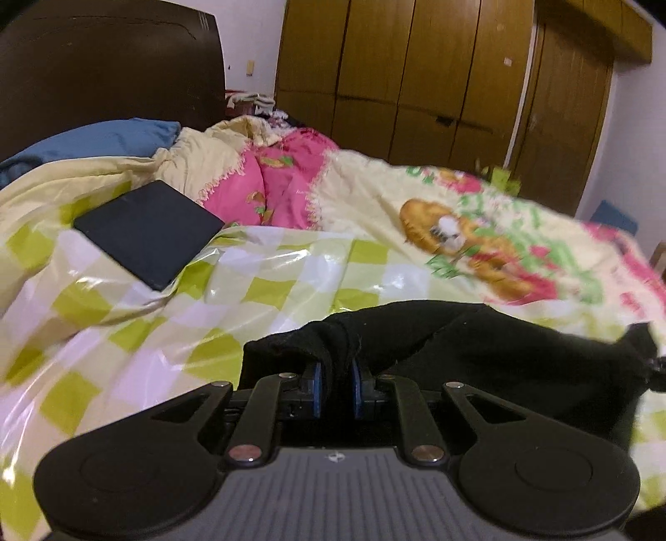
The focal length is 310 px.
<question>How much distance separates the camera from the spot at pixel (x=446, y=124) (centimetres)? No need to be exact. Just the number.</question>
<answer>177</answer>
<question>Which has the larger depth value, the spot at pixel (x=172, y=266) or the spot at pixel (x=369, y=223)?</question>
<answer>spot at pixel (x=369, y=223)</answer>
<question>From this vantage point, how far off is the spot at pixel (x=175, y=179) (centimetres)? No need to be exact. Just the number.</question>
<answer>51</answer>
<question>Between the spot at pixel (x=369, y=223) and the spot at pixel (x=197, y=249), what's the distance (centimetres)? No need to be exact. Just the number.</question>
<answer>33</answer>
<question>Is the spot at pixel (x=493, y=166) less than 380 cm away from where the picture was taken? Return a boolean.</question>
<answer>True</answer>
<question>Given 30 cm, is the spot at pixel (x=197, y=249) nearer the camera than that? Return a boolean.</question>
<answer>False</answer>
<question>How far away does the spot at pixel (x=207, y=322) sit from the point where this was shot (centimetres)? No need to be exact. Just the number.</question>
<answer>29</answer>
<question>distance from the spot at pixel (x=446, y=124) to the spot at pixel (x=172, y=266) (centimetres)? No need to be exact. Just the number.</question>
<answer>201</answer>
